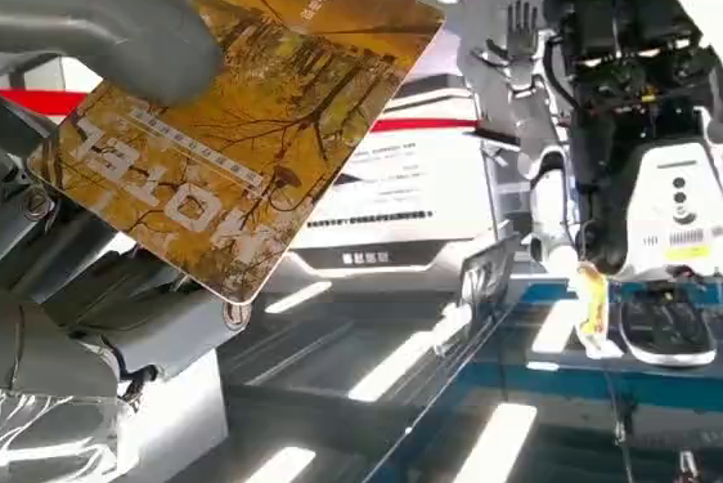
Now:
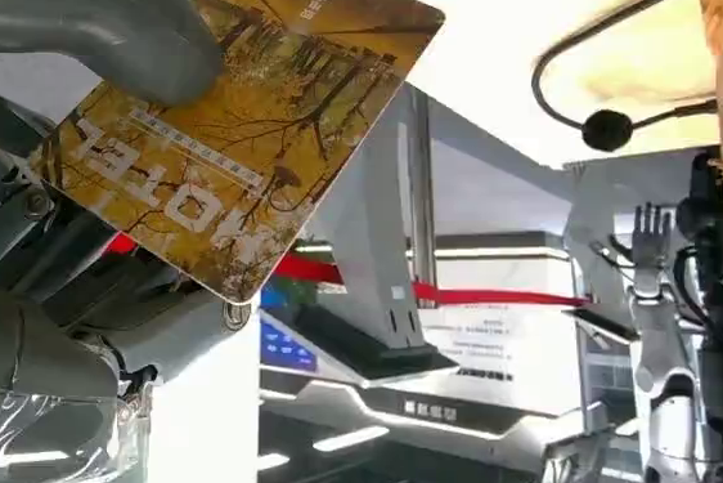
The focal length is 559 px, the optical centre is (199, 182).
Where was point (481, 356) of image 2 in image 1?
[404, 200]
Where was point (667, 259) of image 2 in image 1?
[536, 52]
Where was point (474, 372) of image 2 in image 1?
[399, 216]
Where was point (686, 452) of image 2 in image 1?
[561, 217]
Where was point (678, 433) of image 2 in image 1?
[554, 203]
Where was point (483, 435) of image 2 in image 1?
[412, 269]
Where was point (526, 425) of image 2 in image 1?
[448, 251]
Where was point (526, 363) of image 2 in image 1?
[443, 198]
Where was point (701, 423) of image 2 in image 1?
[571, 188]
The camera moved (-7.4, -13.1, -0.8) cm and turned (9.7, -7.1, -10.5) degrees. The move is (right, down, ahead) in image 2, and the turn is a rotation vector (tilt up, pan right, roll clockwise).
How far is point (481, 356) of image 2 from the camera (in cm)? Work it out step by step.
Match in image 1: (404, 200)
Lens distortion: small
Corrected for the turn = (404, 200) rotated by (-9.7, 7.1, 10.5) degrees = (477, 347)
Parallax in y = 347 − 356 = -9 px, too small to triangulate
Depth ≈ 645.5 cm
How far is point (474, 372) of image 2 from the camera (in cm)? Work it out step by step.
Match in image 1: (399, 216)
Lens distortion: small
Corrected for the turn = (399, 216) rotated by (-9.7, 7.1, 10.5) degrees = (469, 363)
Parallax in y = 363 − 372 = -9 px, too small to triangulate
Depth ≈ 648.1 cm
